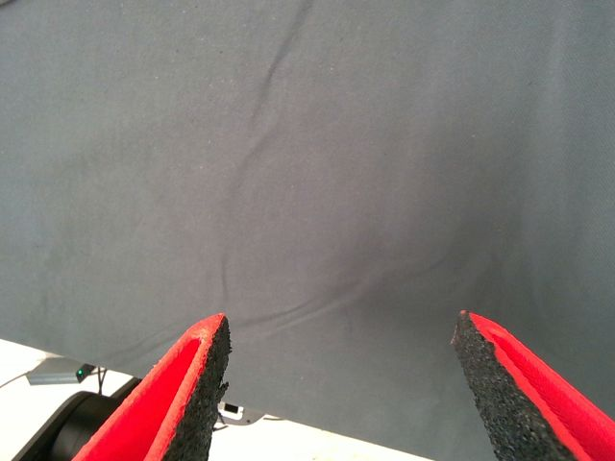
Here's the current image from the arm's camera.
From this vantage point, how far off is pixel column 87, row 198, in cm? Return JSON.
Answer: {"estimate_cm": 21.7}
How much distance lies between pixel column 82, row 247 and pixel column 300, row 366, point to point, in cm? Return JSON.
Answer: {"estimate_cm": 15.6}
Find the depth of pixel column 31, row 294. Measure in cm. Return JSON.
Answer: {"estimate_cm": 24.5}
Measure the straight-line distance from pixel column 428, row 288 to pixel column 31, row 294. Measure in cm. Return JSON.
Answer: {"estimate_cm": 25.6}
distance camera pixel column 428, row 288
Measure in cm. Return JSON.
Answer: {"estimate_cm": 20.9}
